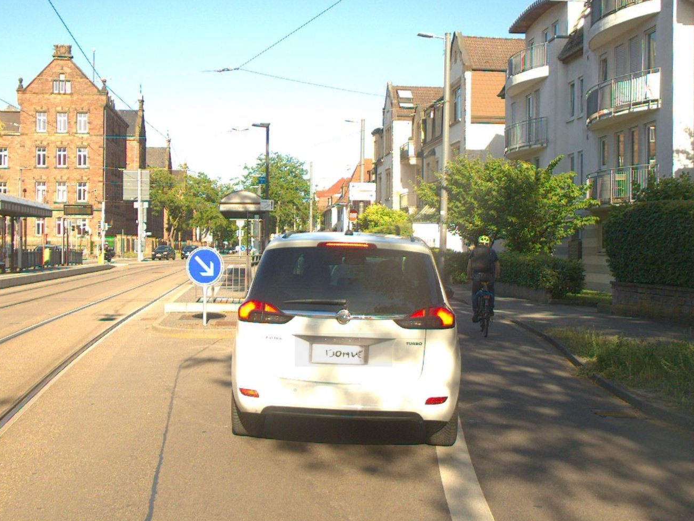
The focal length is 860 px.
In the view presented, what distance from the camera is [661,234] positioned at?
56.2 ft

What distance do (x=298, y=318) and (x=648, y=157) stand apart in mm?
23487

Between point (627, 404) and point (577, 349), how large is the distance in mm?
4018

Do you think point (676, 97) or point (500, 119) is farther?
point (500, 119)

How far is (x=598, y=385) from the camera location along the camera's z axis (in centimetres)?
1048

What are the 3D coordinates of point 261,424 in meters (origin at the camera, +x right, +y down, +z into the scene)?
(-0.63, 1.15, 6.28)

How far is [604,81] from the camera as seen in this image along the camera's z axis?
30.6 metres

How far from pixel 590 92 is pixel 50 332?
75.3 ft

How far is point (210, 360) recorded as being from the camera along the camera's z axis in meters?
11.4

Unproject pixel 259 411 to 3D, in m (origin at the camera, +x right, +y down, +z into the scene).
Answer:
(-0.65, 1.07, 6.35)

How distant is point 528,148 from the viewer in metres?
36.7

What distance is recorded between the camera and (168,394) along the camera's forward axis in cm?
879

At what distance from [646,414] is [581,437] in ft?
5.40

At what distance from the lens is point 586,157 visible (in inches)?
1250

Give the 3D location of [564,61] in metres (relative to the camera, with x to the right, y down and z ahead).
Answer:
(8.76, -7.64, 34.85)

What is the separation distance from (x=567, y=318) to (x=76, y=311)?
36.2 feet

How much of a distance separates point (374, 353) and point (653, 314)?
12858mm

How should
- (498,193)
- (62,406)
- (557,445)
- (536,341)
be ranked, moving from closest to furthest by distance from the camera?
(557,445), (62,406), (536,341), (498,193)

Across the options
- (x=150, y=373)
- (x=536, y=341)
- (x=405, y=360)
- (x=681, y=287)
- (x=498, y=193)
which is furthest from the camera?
(x=498, y=193)

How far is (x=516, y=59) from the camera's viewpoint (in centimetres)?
3780

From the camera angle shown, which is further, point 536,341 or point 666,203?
point 666,203

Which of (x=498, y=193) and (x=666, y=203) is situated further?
(x=498, y=193)

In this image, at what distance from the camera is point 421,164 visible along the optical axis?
211ft
